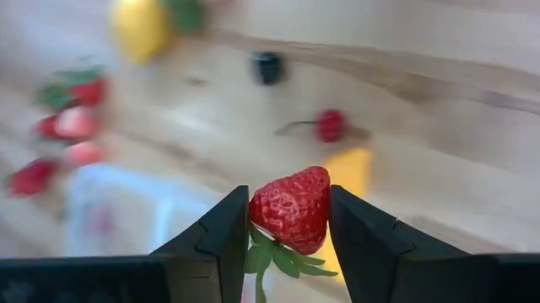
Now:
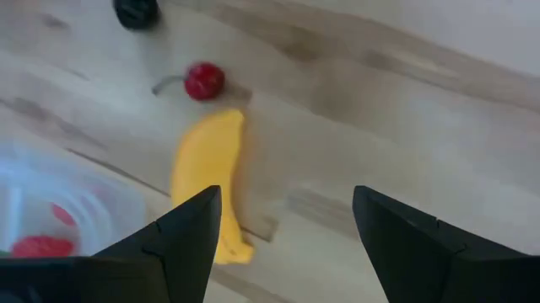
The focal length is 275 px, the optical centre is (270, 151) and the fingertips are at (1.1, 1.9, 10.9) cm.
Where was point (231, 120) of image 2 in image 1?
[353, 159]
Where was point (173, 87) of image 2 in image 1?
[297, 130]
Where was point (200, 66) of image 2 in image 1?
[331, 115]
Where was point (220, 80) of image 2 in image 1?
[341, 124]
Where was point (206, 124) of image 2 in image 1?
[328, 162]
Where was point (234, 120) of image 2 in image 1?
[357, 159]
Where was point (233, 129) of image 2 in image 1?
[356, 166]
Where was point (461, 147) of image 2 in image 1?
out of view
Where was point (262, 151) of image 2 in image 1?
[383, 185]
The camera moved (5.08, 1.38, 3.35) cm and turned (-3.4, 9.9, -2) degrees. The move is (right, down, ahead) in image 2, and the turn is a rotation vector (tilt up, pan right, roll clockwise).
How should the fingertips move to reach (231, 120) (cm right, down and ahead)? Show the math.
Same point in image 1: (353, 159)
Lens distortion: small
Corrected for the turn = (353, 159) rotated by (3.4, -9.9, 2) degrees = (303, 145)
Parallax in x = 303 - 231 = 72 px
Pixels from centre = 303 - 270 = 33 px
Depth = (focal length · move right - pixels from centre · move ahead) / parallax = (275 · 5.08 - 33 · 3.35) / 72 = (1397 - 110.55) / 72 = 1286.45 / 72 = 17.9 cm
Right of the camera = (x - centre x) · depth / focal length = (231 - 270) · 17.9 / 275 = -2.5 cm
Down from the camera = (y - centre y) · depth / focal length = (120 - 151) · 17.9 / 275 = -2.0 cm
Offset = (right, down, depth) - fingertips = (-2.5, -2.0, 17.9) - (1.1, 1.9, 10.9) = (-3.6, -3.9, 7.0) cm
Would closing now pinch that exact spot? no
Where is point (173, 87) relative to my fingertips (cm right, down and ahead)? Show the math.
Same point in image 1: (297, 130)
Lens distortion: small
Corrected for the turn = (297, 130) rotated by (3.4, -9.9, 2) degrees = (250, 114)
Parallax in x = 250 - 173 = 77 px
Pixels from centre = 250 - 270 = -20 px
Depth = (focal length · move right - pixels from centre · move ahead) / parallax = (275 · 5.08 - (-20) · 3.35) / 77 = (1397 - (-67)) / 77 = 1464 / 77 = 19.0 cm
Right of the camera = (x - centre x) · depth / focal length = (173 - 270) · 19.0 / 275 = -6.7 cm
Down from the camera = (y - centre y) · depth / focal length = (87 - 151) · 19.0 / 275 = -4.4 cm
Offset = (right, down, depth) - fingertips = (-6.7, -4.4, 19.0) - (1.1, 1.9, 10.9) = (-7.8, -6.3, 8.1) cm
Would closing now pinch that exact spot? no
